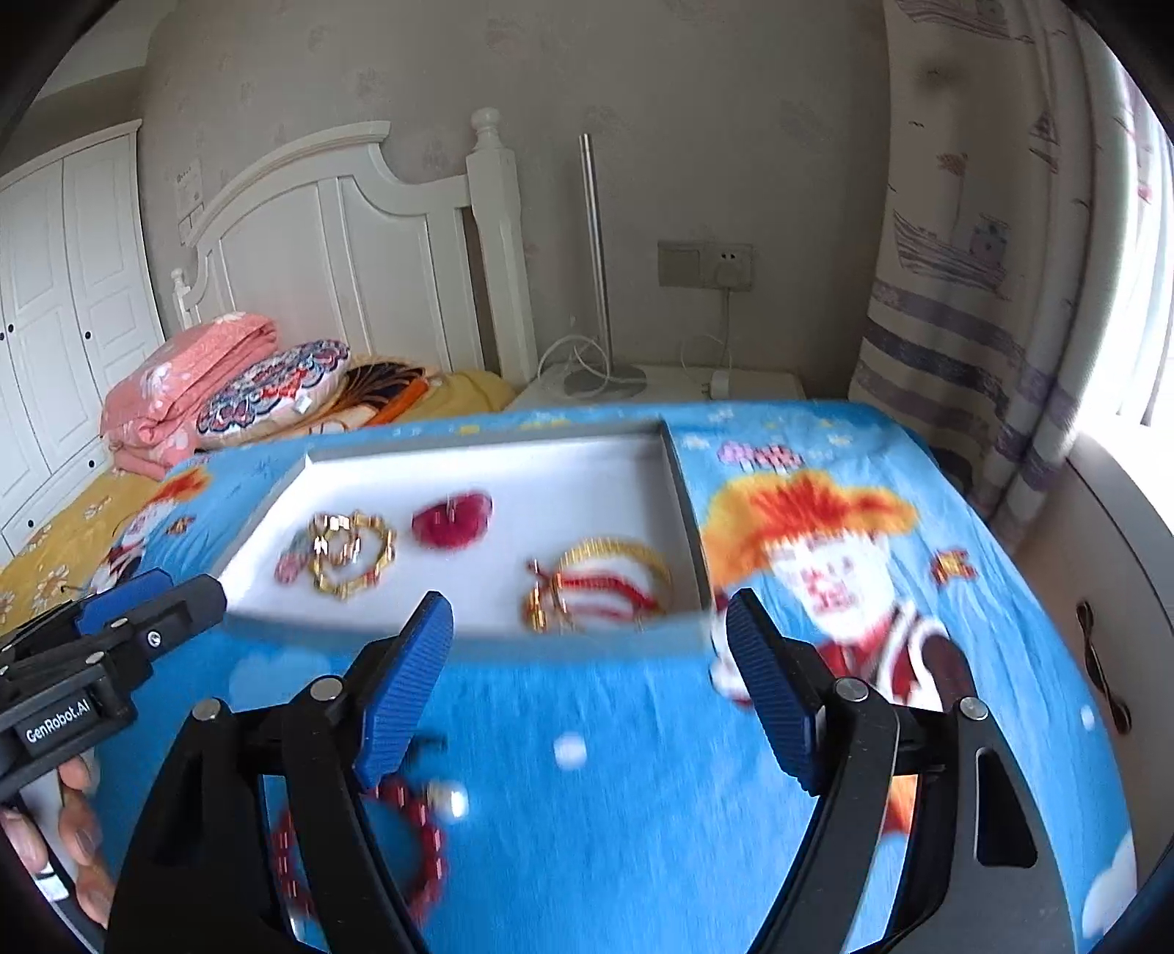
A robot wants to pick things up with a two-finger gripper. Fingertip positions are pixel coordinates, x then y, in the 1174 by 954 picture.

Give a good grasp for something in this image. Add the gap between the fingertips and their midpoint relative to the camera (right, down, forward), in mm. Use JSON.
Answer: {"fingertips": [[403, 545], [506, 508]], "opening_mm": 68, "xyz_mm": [-82, 25, 265]}

